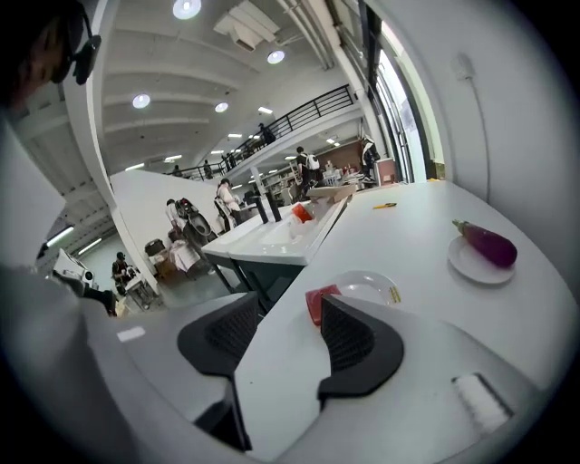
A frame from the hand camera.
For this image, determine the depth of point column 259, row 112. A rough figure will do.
479 cm
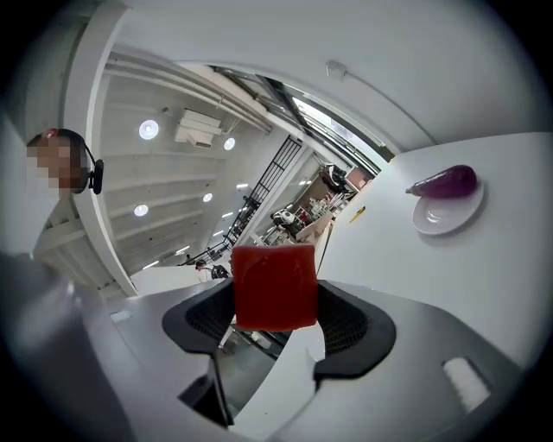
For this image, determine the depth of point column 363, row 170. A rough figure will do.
292 cm
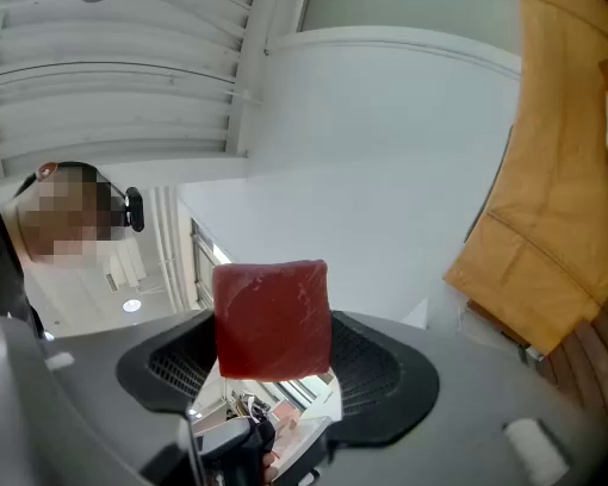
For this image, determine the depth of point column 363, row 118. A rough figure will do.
90 cm
